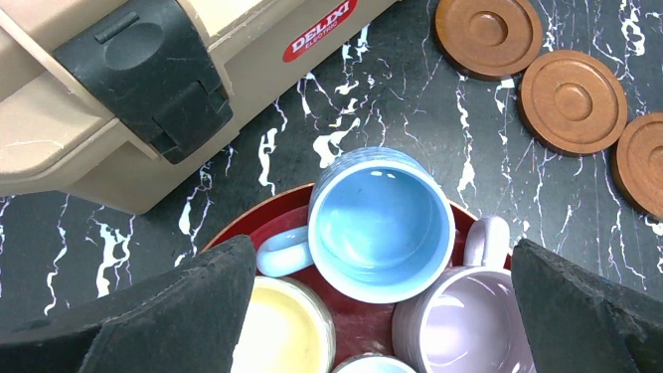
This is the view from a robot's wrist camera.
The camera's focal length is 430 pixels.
### Looking at a transparency of this image from its reverse side, is the wooden coaster at x=574, y=104 to the right or left?
left

### If the mauve mug at x=456, y=331 slid sideways at a constant speed, which way, left or right, would get it out of the photo later?
left

### In a Cartesian frame with y pointing up over the image, would subtracting the y of the light blue mug at x=377, y=237 from the y of the mauve mug at x=456, y=331 give a negative or positive number?
negative

